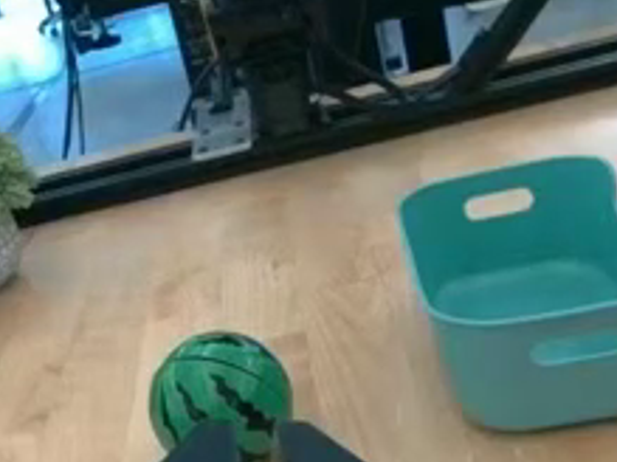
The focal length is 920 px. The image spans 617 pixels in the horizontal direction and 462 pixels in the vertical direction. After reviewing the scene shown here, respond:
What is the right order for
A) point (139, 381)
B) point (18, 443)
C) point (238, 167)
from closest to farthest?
point (18, 443)
point (139, 381)
point (238, 167)

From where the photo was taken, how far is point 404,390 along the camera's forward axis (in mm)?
426

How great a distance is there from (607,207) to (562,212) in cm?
2.1

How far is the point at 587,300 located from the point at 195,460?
39.8cm

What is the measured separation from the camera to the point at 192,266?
61.0cm

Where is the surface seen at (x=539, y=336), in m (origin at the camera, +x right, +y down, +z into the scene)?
(0.082, 0.039, 0.345)

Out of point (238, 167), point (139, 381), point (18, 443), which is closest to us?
point (18, 443)

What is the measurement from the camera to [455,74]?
761 millimetres

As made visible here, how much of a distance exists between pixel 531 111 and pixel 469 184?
0.964 ft

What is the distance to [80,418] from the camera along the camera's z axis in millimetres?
457

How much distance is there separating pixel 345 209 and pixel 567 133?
0.556 feet

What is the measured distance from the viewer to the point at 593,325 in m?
0.34

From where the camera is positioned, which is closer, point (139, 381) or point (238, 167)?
point (139, 381)

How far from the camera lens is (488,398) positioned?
358 mm

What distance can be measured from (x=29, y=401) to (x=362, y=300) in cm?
19.3

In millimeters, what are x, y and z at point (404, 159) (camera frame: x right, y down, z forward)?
(68, -52, 709)

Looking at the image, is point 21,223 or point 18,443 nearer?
point 18,443

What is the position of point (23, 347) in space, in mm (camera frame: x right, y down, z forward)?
(-178, 73, 549)

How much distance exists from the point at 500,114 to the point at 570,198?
0.29 meters

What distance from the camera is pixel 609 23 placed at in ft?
2.86

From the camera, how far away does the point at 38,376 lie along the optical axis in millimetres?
510

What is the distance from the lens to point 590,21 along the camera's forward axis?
96.6 cm

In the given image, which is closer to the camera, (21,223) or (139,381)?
(139,381)
